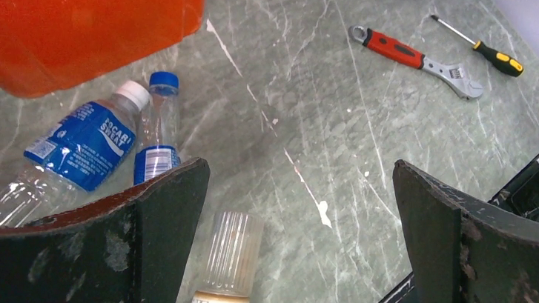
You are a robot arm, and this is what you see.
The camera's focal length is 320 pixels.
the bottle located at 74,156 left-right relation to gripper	left
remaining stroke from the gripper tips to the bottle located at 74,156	3.0 inches
